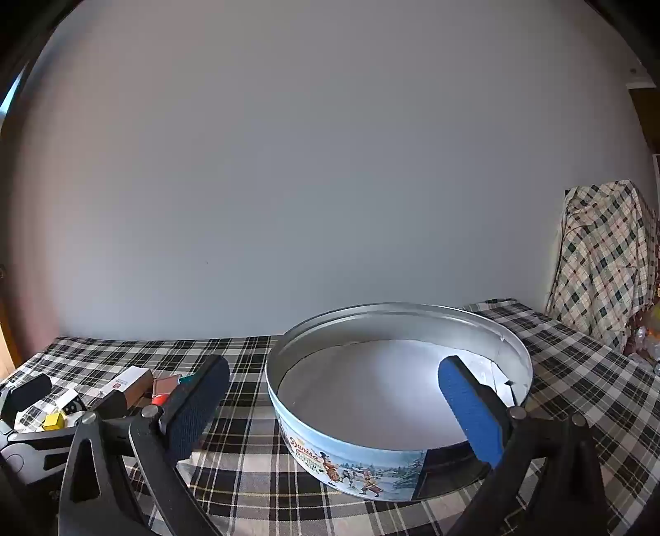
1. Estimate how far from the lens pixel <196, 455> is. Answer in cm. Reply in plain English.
From the viewpoint of this photo, pixel <196, 455> is 17.2cm away.
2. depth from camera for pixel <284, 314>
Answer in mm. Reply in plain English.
The depth of pixel <284, 314> is 431mm.
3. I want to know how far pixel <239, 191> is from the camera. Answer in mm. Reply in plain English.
Measured from the camera, pixel <239, 191> is 372mm away.
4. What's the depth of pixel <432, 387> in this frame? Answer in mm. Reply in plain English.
The range from the camera to pixel <432, 387> is 260mm.
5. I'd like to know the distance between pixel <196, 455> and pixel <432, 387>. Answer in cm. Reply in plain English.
Pixel <196, 455> and pixel <432, 387> sit about 26.2cm from each other.
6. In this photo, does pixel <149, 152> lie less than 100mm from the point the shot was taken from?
No
